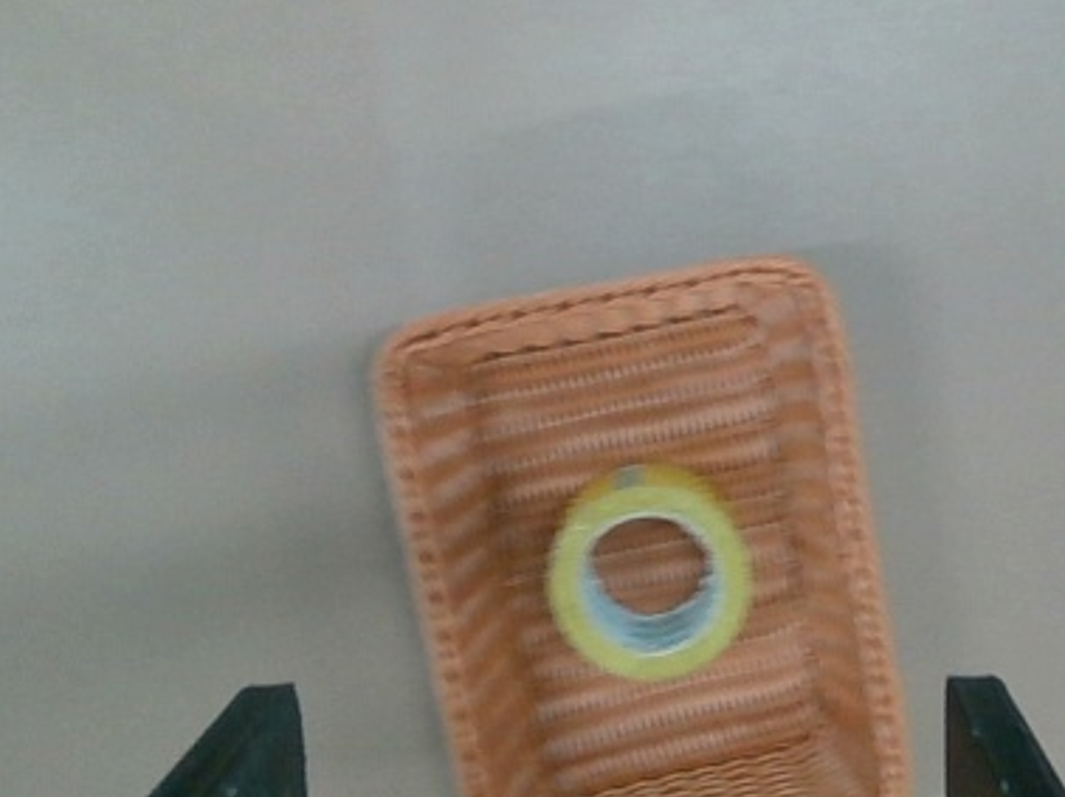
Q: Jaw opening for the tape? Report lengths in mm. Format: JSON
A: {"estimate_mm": 112}
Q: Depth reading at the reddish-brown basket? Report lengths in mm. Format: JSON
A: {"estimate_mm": 657}
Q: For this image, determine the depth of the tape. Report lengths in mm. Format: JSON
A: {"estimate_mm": 614}
